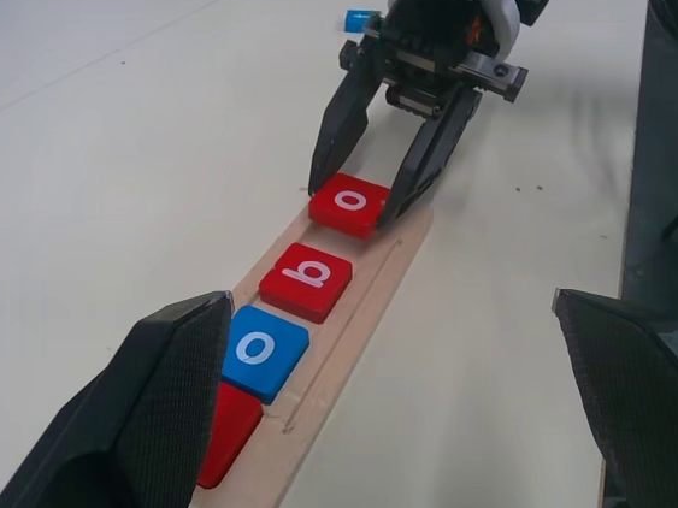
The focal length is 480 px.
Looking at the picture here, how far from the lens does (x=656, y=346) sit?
0.069 metres

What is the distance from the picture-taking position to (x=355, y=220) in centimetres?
21.2

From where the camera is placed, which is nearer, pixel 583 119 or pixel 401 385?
pixel 401 385

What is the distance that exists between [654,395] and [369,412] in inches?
4.44

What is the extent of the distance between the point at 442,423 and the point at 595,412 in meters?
0.086

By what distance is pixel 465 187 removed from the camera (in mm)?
259

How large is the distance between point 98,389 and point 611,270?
0.221 meters

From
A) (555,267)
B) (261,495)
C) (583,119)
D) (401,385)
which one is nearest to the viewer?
(261,495)

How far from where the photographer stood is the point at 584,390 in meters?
0.091

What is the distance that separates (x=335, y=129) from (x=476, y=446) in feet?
0.478

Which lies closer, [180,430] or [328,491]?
[180,430]

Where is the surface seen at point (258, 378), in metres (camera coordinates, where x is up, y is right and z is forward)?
(-0.044, -0.028, 0.168)

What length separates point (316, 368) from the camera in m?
0.177

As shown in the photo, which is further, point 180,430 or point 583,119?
point 583,119

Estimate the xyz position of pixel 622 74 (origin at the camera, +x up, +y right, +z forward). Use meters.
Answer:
(0.139, 0.217, 0.356)

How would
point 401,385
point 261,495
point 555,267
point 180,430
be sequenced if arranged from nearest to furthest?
point 180,430, point 261,495, point 401,385, point 555,267

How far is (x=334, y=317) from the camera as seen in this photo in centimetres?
19.4

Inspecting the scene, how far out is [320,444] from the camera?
0.528 feet

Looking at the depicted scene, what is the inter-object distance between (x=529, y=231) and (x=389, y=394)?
0.116 metres

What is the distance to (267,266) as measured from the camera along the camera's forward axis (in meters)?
0.216

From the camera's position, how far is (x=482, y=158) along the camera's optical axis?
10.97 inches

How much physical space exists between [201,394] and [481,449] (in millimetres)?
112

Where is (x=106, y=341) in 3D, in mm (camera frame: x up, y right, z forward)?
(-35, -93, 192)
